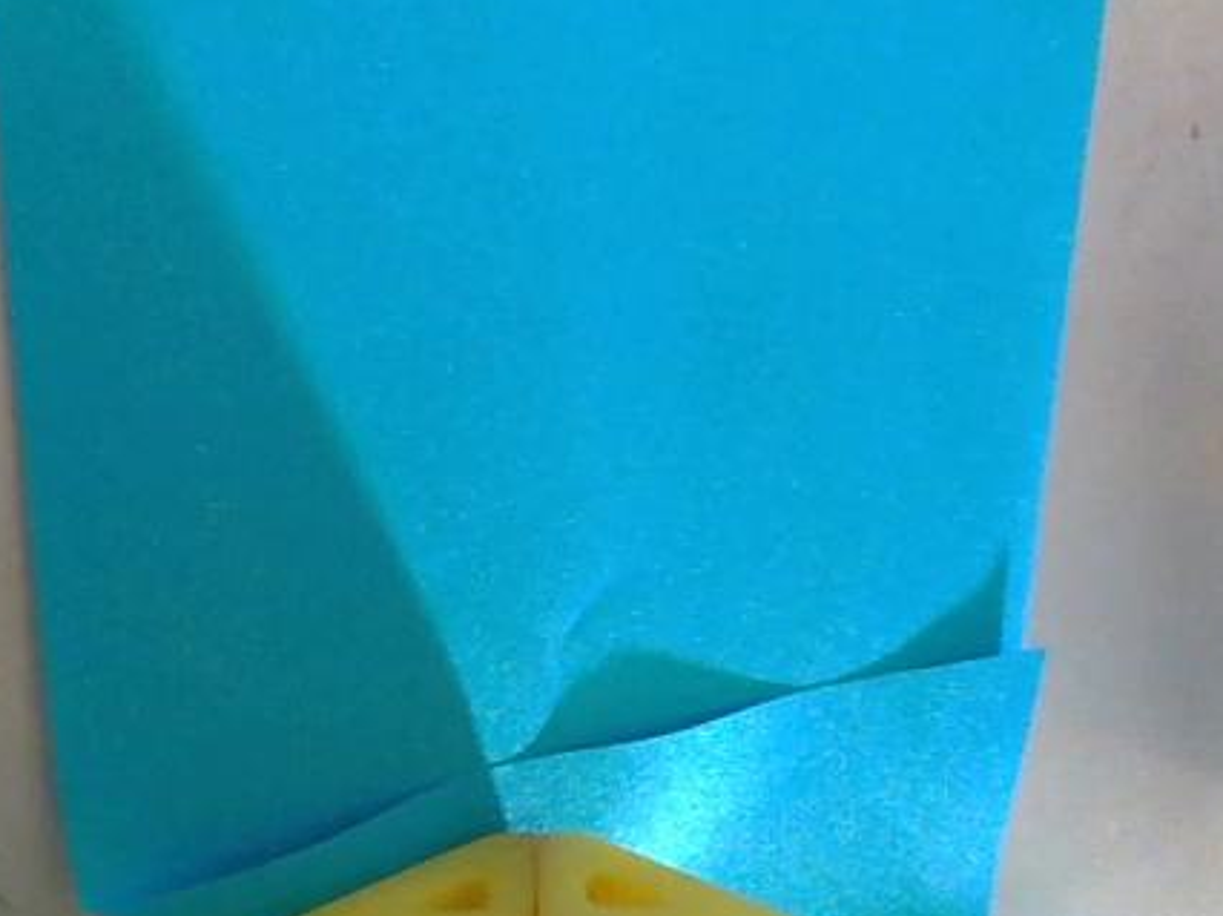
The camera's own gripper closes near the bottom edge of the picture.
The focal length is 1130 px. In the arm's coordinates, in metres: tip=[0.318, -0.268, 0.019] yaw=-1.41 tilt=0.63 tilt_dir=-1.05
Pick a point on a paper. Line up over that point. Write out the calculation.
Paper: at (549, 274)
Spot straight below the gripper: (523, 883)
Error right in the picture ≈ 0.002 m
Error up in the picture ≈ 0.050 m
Picture right, in the arm's axes = (cos(yaw), sin(yaw)) = (cos(-1.41), sin(-1.41)) = (0.160, -0.987)
Picture up, in the arm's axes = (-sin(yaw), cos(yaw)) = (0.987, 0.160)
Move = error right × picture right + error up × picture up = 0.002 × (0.160, -0.987) + 0.050 × (0.987, 0.160) = (0.050, 0.006) m
Goal = tip + move = (0.318, -0.268) + (0.050, 0.006) = (0.368, -0.262) m
Length of the move = √(0.050² + 0.006²) = 0.050 m
Lined up before the move (within 0.02 m)? 0.050 ≥ 0.02, so no
